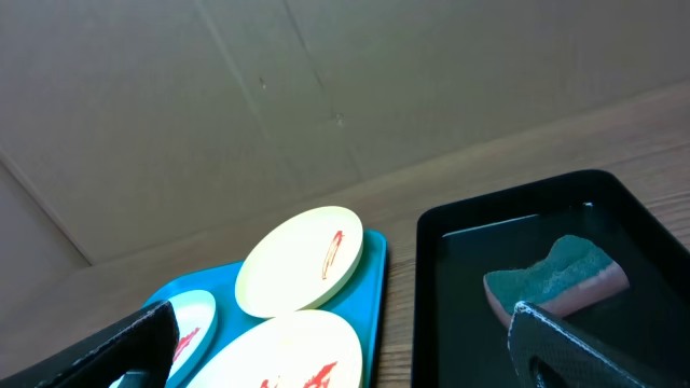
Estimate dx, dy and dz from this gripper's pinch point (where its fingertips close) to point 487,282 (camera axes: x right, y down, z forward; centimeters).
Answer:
(12.2, 4.1, 19.6)

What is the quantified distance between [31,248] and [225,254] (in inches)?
25.83

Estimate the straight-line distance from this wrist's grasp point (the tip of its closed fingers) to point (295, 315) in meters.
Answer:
0.292

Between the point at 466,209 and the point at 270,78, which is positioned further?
the point at 270,78

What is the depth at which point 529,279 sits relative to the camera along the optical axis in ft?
0.903

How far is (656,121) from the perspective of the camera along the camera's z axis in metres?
0.438

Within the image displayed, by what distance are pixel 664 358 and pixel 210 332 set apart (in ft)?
1.366

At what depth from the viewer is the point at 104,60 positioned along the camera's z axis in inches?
25.83

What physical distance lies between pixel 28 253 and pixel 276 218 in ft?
2.358

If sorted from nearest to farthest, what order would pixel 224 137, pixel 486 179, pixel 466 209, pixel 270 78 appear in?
pixel 466 209, pixel 486 179, pixel 270 78, pixel 224 137

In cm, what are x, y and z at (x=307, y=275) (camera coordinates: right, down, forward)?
(-4.3, 10.5, 44.4)

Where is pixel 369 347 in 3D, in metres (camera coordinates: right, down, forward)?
(0.024, 0.137, 0.308)

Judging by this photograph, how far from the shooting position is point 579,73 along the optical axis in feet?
1.688

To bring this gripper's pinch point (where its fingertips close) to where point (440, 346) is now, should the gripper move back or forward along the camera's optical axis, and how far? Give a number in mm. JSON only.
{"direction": "forward", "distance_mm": 189}

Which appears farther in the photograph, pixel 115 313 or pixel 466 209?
pixel 115 313

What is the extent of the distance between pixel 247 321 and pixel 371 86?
403 millimetres

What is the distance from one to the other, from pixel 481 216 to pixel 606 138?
0.736 ft

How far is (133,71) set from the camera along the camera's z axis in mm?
654

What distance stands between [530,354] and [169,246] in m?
0.849

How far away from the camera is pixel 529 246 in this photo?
335 millimetres

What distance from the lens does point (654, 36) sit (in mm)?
478

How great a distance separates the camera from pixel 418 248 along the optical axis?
0.358 meters

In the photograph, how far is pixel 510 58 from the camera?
0.523m

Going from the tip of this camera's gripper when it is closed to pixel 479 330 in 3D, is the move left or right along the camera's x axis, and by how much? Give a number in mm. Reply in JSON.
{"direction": "right", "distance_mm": 111}

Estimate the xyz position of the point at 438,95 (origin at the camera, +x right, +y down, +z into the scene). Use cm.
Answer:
(15.6, -15.7, 56.7)

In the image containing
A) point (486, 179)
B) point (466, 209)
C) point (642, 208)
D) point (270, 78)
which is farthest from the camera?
point (270, 78)

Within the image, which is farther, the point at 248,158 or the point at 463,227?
the point at 248,158
